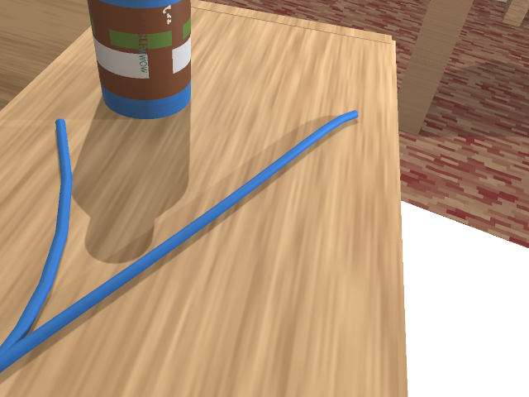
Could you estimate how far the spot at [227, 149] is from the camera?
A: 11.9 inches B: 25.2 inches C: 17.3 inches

A

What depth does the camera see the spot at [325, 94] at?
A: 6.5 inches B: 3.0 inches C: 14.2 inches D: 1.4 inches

C

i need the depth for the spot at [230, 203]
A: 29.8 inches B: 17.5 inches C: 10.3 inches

C

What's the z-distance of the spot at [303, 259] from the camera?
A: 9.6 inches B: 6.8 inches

A

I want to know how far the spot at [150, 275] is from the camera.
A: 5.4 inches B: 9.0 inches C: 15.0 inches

B

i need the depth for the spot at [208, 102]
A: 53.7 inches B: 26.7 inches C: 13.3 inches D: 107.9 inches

C

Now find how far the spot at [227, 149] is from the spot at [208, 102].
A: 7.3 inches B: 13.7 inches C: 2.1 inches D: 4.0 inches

C

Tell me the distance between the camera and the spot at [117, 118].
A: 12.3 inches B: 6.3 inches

A

